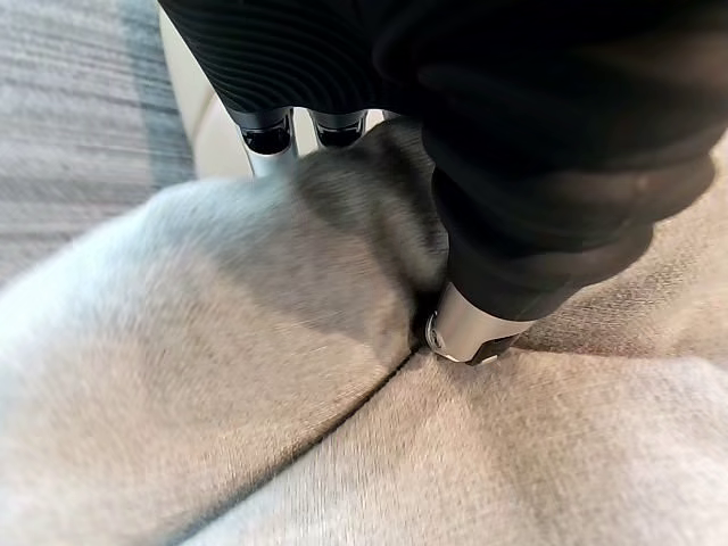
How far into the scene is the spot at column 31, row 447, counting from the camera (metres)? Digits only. 0.084
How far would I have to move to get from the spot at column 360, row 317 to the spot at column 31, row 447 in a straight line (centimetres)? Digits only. 8.5
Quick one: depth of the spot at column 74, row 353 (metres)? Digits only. 0.087
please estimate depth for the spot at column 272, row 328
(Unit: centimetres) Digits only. 8.0
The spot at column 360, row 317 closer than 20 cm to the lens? Yes
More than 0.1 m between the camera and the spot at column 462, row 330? No
